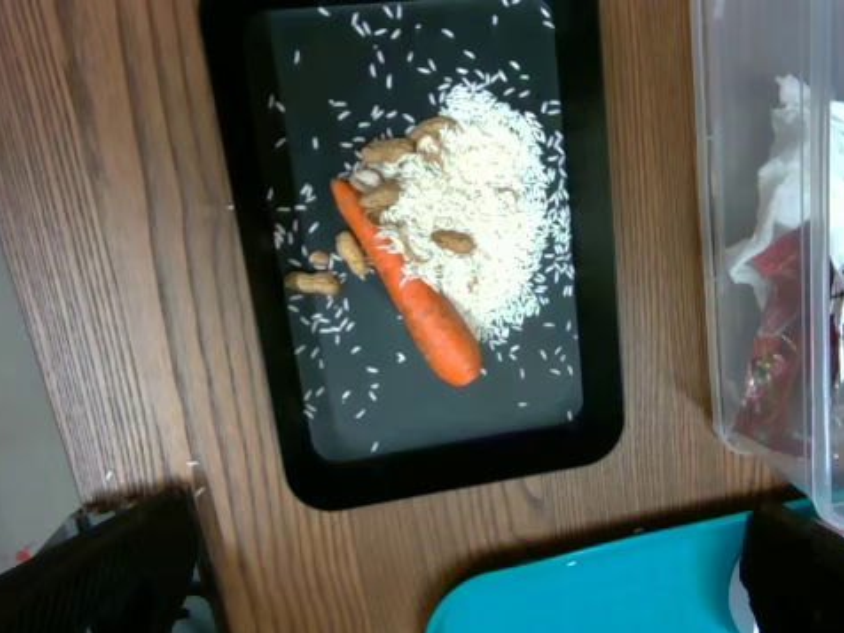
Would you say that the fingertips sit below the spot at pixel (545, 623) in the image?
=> No.
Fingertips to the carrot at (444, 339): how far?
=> 217 mm.
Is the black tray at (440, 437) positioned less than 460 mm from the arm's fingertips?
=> Yes.
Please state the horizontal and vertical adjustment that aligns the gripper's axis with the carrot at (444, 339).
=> Left 15 mm / down 74 mm.
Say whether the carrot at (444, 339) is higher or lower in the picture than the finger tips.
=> Higher.
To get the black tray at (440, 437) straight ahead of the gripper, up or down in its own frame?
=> Down.
